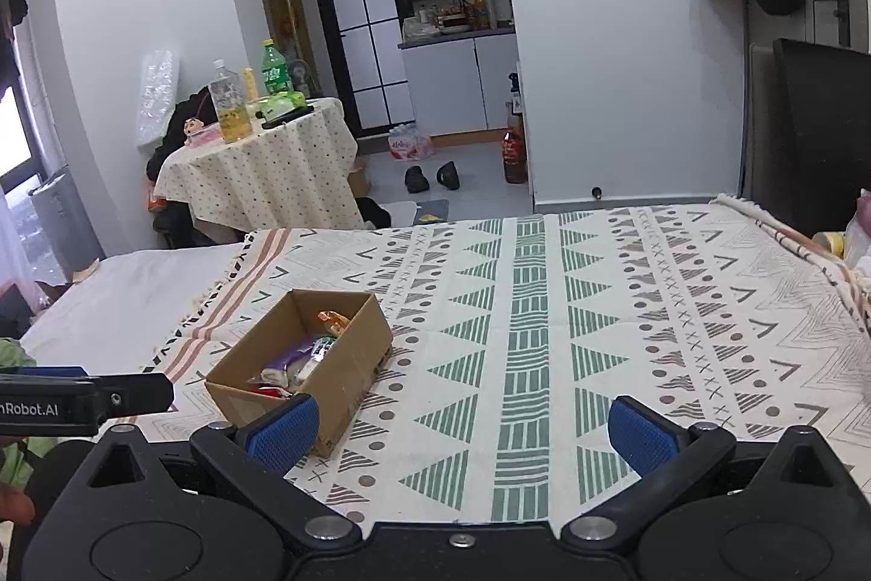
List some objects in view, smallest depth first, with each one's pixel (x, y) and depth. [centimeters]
brown cardboard box: [338, 384]; 48.5 cm
snack package: [279, 372]; 53.7 cm
snack package: [336, 323]; 53.9 cm
snack package: [322, 344]; 54.9 cm
clear plastic bottle: [226, 91]; 96.1 cm
green plastic bottle: [276, 80]; 115.3 cm
white plastic bag: [159, 79]; 151.9 cm
black shoe: [447, 175]; 227.5 cm
brown cardboard box: [359, 183]; 231.3 cm
black shoe: [415, 182]; 234.2 cm
white plastic bag: [406, 142]; 277.8 cm

